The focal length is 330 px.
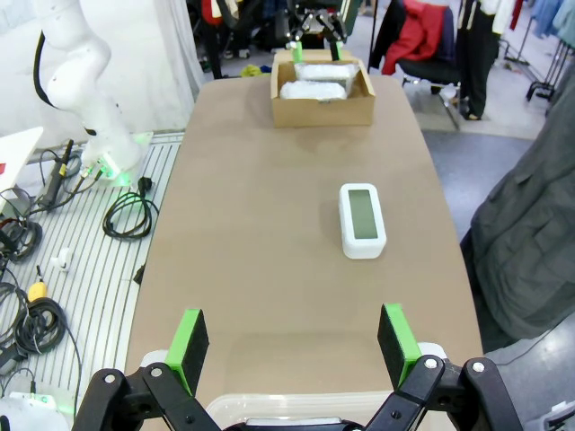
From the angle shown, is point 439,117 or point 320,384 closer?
point 320,384

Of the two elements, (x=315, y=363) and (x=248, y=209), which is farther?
(x=248, y=209)

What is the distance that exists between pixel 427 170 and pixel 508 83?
296.0 centimetres

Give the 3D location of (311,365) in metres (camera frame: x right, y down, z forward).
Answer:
(0.034, 0.218, 0.466)

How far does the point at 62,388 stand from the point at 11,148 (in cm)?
94.7

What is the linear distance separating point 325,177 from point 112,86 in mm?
1726

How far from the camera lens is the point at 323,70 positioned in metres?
0.792

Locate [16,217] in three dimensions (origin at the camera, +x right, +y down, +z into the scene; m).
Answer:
(-0.943, -0.016, 0.851)

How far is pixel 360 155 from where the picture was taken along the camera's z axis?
0.715 meters

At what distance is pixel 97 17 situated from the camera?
1.305 m

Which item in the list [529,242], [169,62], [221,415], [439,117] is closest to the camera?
[221,415]

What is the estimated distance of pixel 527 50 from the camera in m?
3.111

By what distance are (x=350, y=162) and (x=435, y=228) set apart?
0.762 feet

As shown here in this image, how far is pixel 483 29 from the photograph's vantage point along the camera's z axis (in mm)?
1627

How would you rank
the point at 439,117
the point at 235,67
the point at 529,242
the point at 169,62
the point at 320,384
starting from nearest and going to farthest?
the point at 320,384
the point at 529,242
the point at 169,62
the point at 439,117
the point at 235,67

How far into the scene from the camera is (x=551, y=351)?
119.9 cm

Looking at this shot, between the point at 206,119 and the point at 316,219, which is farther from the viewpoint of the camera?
the point at 206,119

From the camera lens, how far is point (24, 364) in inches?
22.27

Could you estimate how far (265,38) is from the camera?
9.000 feet

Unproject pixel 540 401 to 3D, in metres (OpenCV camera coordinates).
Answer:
(1.223, 0.873, 1.062)

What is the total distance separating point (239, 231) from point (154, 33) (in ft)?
4.932

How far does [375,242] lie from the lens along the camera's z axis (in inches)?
20.89

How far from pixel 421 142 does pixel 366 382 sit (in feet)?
1.856
